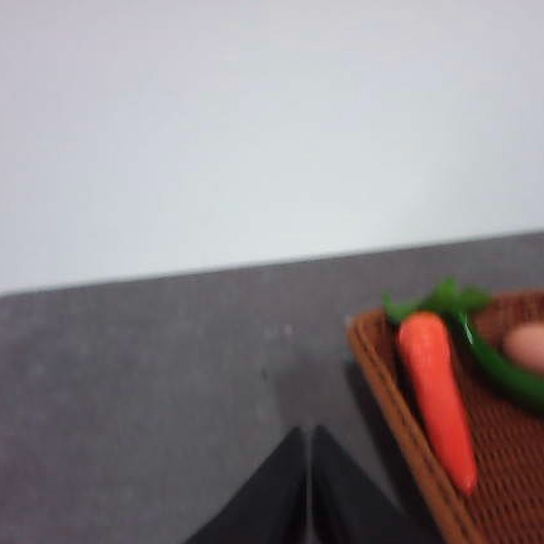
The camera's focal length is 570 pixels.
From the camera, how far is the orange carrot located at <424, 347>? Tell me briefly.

The orange carrot located at <424, 347> has a depth from the camera of 0.405 metres.

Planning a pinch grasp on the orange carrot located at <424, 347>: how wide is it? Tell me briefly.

The orange carrot located at <424, 347> is roughly 0.028 metres across.

